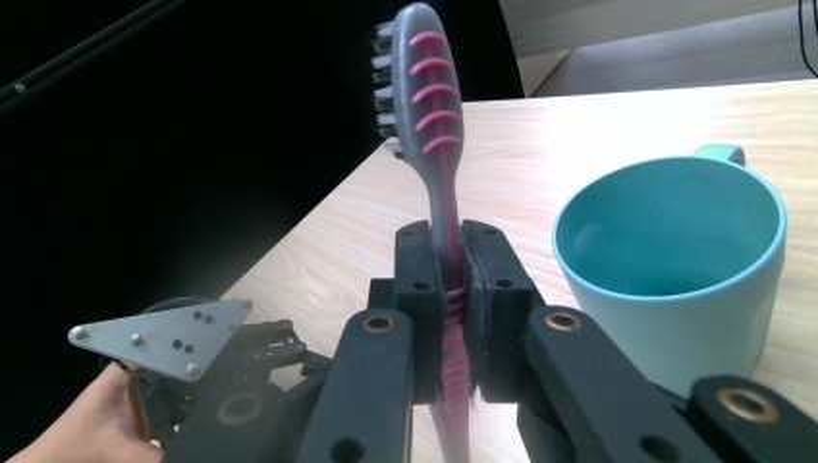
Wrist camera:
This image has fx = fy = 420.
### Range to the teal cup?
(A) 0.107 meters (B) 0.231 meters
B

